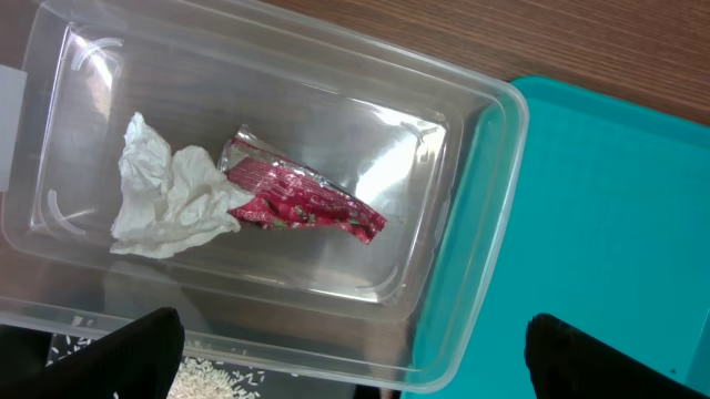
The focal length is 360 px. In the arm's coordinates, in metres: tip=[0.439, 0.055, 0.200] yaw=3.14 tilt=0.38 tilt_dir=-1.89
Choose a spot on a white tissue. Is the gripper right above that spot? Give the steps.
White tissue: at (181, 194)
Going straight down, the gripper lands at: (325, 224)
Error right in the image ~ -0.096 m
Error up in the image ~ 0.024 m
Image right, in the arm's axes = (cos(yaw), sin(yaw)) = (cos(3.14), sin(3.14)) = (-1.000, 0.002)
Image up, in the arm's axes = (-sin(yaw), cos(yaw)) = (-0.002, -1.000)
Move = error right * image right + error up * image up = -0.096 * (-1.000, 0.002) + 0.024 * (-0.002, -1.000) = (0.096, -0.024) m
New position = tip + move = (0.439, 0.055) + (0.096, -0.024) = (0.535, 0.031) m
Distance to move = sqrt(0.096**2 + (-0.024)**2) = 0.099 m
Lined up (within 0.02 m)? 0.099 >= 0.02, so no
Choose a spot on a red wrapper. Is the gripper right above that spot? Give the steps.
Red wrapper: at (300, 201)
Going straight down, the gripper lands at: (325, 224)
Error right in the image ~ -0.018 m
Error up in the image ~ 0.018 m
Image right, in the arm's axes = (cos(yaw), sin(yaw)) = (cos(3.14), sin(3.14)) = (-1.000, 0.002)
Image up, in the arm's axes = (-sin(yaw), cos(yaw)) = (-0.002, -1.000)
Move = error right * image right + error up * image up = -0.018 * (-1.000, 0.002) + 0.018 * (-0.002, -1.000) = (0.018, -0.018) m
New position = tip + move = (0.439, 0.055) + (0.018, -0.018) = (0.457, 0.037) m
Distance to move = sqrt(0.018**2 + (-0.018)**2) = 0.025 m
Lined up (within 0.02 m)? 0.025 >= 0.02, so no
